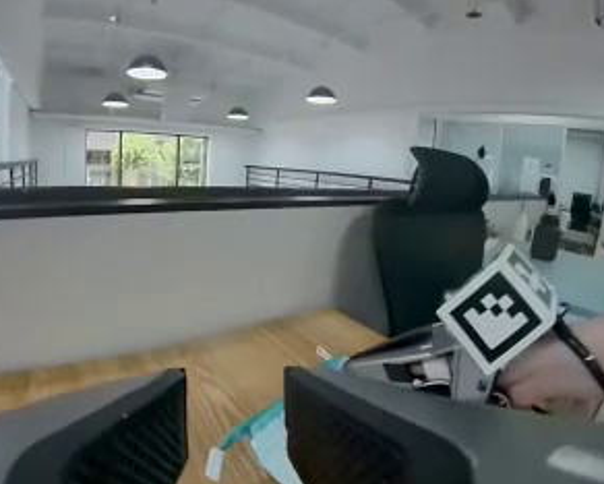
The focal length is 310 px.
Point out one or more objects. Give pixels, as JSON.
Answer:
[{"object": "pouch", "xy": [269, 433]}]

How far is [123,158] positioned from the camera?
18.476 ft

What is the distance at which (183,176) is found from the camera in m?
6.381

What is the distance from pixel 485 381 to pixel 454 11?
5856mm

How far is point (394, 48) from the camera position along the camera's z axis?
518.6 cm

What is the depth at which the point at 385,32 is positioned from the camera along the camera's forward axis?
504.4cm

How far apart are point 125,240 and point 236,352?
270 millimetres

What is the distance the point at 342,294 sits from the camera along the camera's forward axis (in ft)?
2.652

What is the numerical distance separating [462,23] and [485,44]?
525 mm

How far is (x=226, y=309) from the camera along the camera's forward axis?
1.911ft

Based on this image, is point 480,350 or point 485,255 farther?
point 485,255

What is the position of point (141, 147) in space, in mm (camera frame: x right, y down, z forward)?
(-3339, -1993, 5802)

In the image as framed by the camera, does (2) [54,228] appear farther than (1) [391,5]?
No

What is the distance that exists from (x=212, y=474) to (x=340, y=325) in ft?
1.374

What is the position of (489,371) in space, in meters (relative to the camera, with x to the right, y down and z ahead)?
(0.137, 0.093, 0.209)

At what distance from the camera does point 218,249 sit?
21.53 inches

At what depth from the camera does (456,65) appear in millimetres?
4654

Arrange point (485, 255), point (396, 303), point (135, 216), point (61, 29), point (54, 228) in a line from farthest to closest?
point (61, 29) > point (485, 255) > point (396, 303) > point (135, 216) > point (54, 228)
